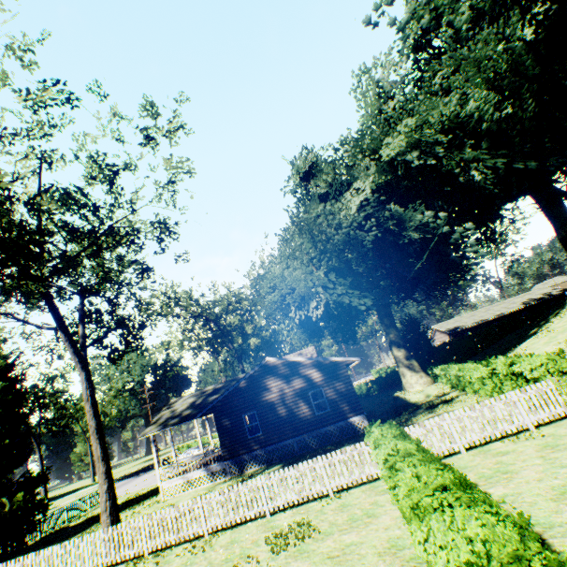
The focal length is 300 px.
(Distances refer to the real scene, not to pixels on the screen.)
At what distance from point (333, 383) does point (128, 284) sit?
1821 cm

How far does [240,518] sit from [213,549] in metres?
2.01

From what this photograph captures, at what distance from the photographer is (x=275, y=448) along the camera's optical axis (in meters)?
20.3

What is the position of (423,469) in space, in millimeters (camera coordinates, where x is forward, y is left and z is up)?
(6033, -2845, -3780)

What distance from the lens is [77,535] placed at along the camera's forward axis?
18.9 metres

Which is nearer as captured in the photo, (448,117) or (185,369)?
(448,117)

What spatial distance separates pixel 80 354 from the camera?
15.4 meters

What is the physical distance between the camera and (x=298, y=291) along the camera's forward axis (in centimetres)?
2707

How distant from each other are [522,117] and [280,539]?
28610 mm

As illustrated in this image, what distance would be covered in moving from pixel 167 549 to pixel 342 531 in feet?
25.2

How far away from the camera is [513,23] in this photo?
52.8ft

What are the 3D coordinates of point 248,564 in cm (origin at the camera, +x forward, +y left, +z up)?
(820, 98, -787)

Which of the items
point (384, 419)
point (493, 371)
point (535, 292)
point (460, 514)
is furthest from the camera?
point (535, 292)

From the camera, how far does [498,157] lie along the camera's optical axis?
24.3 metres

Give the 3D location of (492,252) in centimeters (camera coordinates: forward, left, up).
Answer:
(6713, -4652, 687)

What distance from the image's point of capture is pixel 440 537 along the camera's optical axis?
374 centimetres

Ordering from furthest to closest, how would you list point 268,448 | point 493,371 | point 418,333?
point 418,333 → point 268,448 → point 493,371

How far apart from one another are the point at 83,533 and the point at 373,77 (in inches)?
1490

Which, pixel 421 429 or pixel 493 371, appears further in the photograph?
pixel 493 371

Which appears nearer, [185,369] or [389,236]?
[389,236]

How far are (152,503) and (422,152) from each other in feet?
105

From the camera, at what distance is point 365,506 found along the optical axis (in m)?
9.24

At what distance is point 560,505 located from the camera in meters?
6.27
